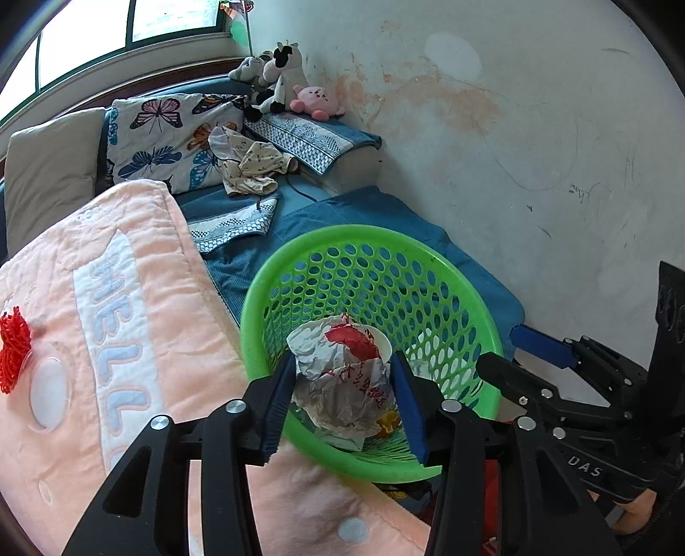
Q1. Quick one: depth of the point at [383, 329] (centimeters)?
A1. About 42cm.

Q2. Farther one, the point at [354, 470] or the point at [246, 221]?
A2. That would be the point at [246, 221].

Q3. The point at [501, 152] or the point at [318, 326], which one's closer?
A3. That would be the point at [318, 326].

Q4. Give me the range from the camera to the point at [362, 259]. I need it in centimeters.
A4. Looks like 33cm.

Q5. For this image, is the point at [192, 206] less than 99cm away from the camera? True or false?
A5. true

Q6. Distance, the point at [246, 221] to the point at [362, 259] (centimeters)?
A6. roughly 51cm

